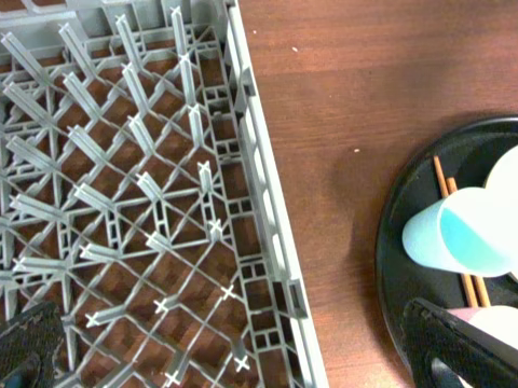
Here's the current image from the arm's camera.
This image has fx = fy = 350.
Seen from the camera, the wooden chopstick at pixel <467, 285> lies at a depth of 367 mm.
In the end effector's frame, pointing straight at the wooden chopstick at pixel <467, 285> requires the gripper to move down.
